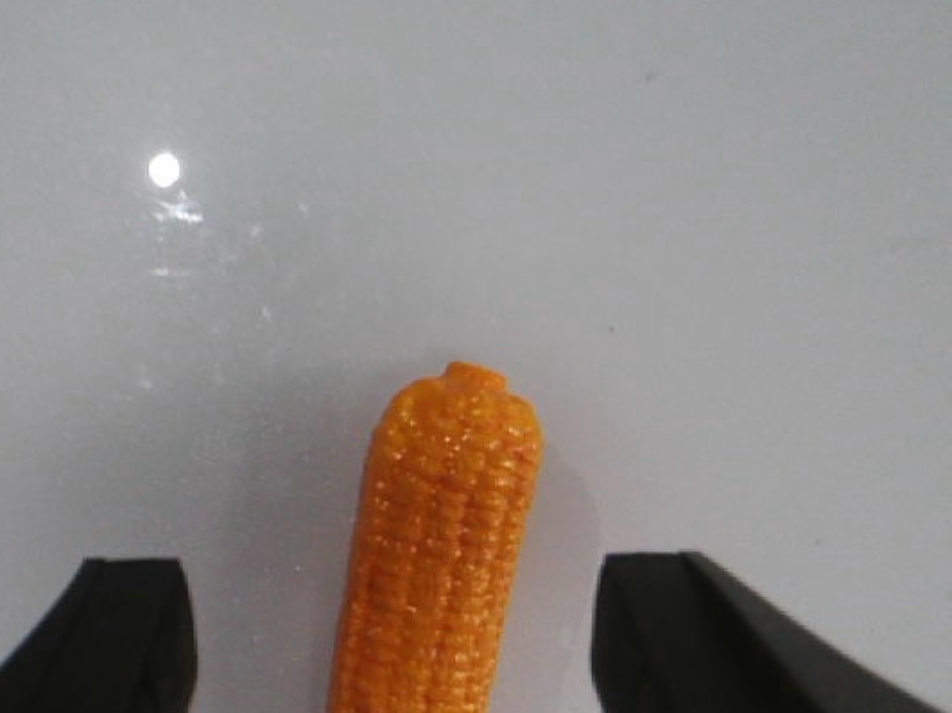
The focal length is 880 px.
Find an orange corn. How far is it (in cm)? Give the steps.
Location: (456, 445)
Edges: (346, 588), (503, 619)
Apparent span = sqrt((503 - 346)^2 + (619 - 588)^2) = 160 px
Real span ≈ 4.1 cm
Depth = focal length * real span / apparent span = 880 * 4.1 / 160 = 22.5 cm
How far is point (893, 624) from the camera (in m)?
0.244
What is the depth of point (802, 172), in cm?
27.0
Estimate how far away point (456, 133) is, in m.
0.287
